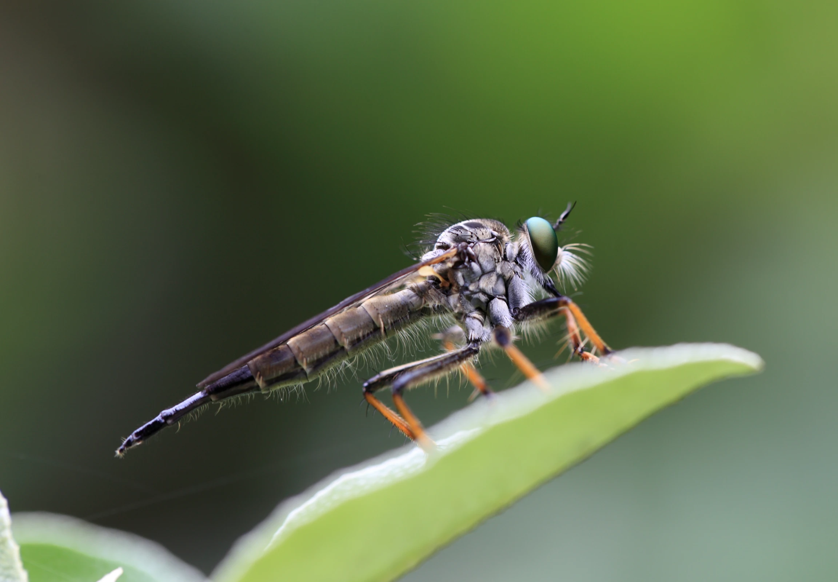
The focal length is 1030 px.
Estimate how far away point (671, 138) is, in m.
0.047
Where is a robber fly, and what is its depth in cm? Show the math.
Position in the image: (408, 299)
Opposite edges: (116, 453), (582, 262)
Apparent size = sqrt((582 - 116)**2 + (453 - 262)**2) = 504 px
Physical size ~ 2.1 cm
Distance = focal length * physical size / apparent size = 1030 * 2.1 / 504 = 4.3 cm
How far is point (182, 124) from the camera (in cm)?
5.2
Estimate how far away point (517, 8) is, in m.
0.046
